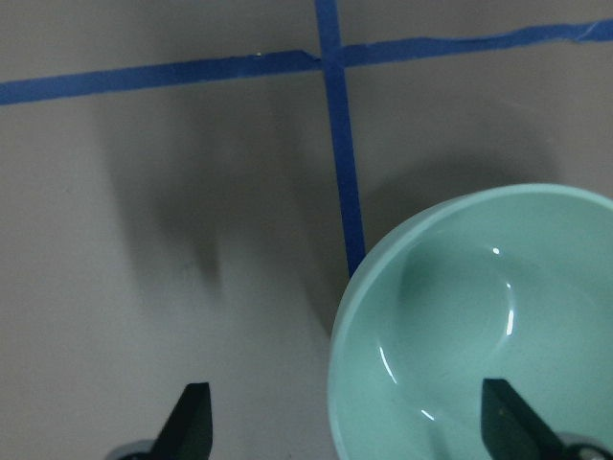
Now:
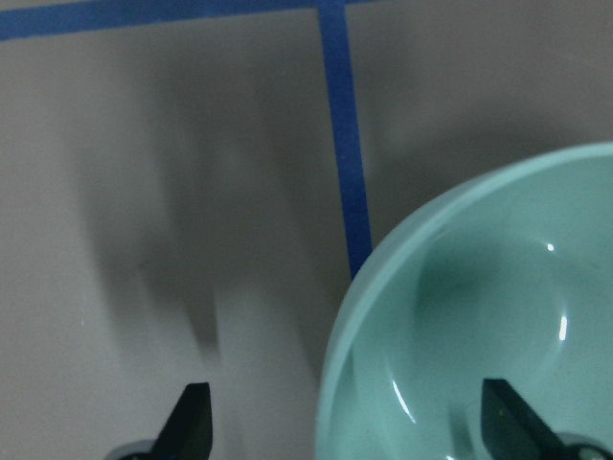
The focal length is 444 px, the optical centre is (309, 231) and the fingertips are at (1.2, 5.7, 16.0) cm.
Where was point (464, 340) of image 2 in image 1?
[436, 324]
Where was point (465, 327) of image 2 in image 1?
[437, 314]
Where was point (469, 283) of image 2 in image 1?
[441, 280]
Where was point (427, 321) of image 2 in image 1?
[407, 309]
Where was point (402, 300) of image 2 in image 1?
[388, 292]
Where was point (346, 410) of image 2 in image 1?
[342, 372]
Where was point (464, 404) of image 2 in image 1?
[436, 375]
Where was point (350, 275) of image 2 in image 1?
[348, 273]
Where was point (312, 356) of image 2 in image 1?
[315, 334]
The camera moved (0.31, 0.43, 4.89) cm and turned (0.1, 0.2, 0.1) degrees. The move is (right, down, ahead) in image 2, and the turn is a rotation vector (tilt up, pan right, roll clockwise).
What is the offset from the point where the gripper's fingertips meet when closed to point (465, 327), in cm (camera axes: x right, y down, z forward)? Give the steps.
Match in image 1: (437, 314)
Lens distortion: small
Without the rotation = (437, 314) rotated by (-0.1, -0.2, -0.1) degrees = (436, 314)
Shift in x = 436 - 465 = -29 px
Pixels from centre = 436 - 309 = 127 px
Depth = (focal length * move right - pixels from centre * move ahead) / shift = (444 * 0.31 - 127 * 4.89) / (-29) = (137.64 - 621.03) / (-29) = -483.39 / (-29) = 16.7 cm
Right of the camera = (x - centre x) * depth / focal length = (465 - 309) * 16.7 / 444 = 5.9 cm
Down from the camera = (y - centre y) * depth / focal length = (327 - 231) * 16.7 / 444 = 3.6 cm
From the fingertips = (right, down, depth) - fingertips = (5.9, 3.6, 16.7) - (1.2, 5.7, 16.0) = (4.7, -2.1, 0.7) cm
Between the fingers? no
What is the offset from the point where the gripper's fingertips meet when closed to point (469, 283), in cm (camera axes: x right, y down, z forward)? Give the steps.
Match in image 1: (441, 280)
Lens distortion: small
Without the rotation = (441, 280) rotated by (-0.1, -0.2, -0.1) degrees = (439, 281)
Shift in x = 439 - 469 = -30 px
Pixels from centre = 439 - 309 = 130 px
Depth = (focal length * move right - pixels from centre * move ahead) / shift = (444 * 0.31 - 130 * 4.89) / (-30) = (137.64 - 635.7) / (-30) = -498.06 / (-30) = 16.6 cm
Right of the camera = (x - centre x) * depth / focal length = (469 - 309) * 16.6 / 444 = 6.0 cm
Down from the camera = (y - centre y) * depth / focal length = (283 - 231) * 16.6 / 444 = 1.9 cm
From the fingertips = (right, down, depth) - fingertips = (6.0, 1.9, 16.6) - (1.2, 5.7, 16.0) = (4.8, -3.8, 0.6) cm
Between the fingers? no
